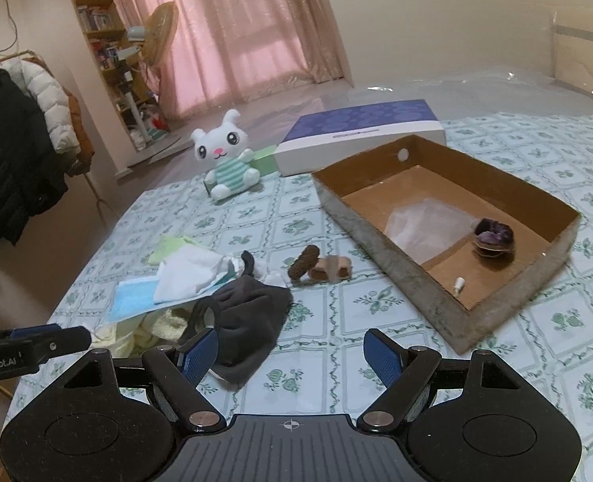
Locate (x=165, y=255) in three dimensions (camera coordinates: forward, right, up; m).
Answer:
(0.410, -0.194, -0.020)

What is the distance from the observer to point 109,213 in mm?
1539

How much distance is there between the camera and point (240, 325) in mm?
269

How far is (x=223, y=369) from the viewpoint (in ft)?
0.874

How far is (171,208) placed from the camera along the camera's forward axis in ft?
2.291

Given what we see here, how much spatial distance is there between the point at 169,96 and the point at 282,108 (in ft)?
3.942

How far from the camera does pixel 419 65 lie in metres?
1.147

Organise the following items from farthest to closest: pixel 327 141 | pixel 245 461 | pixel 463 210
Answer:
pixel 327 141
pixel 463 210
pixel 245 461

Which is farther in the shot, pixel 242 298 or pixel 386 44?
pixel 386 44

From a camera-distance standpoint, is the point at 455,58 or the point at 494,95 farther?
the point at 455,58

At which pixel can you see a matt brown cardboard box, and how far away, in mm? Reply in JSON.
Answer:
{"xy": [442, 305], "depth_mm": 226}

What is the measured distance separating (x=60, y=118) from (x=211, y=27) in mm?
1395

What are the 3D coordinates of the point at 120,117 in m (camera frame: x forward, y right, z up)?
(1.621, -1.172, 0.855)

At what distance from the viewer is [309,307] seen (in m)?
0.332

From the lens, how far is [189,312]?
12.42 inches

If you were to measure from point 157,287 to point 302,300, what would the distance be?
0.183 m

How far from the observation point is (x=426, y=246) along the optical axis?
0.323 meters

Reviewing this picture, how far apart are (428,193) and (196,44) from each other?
2.123 metres
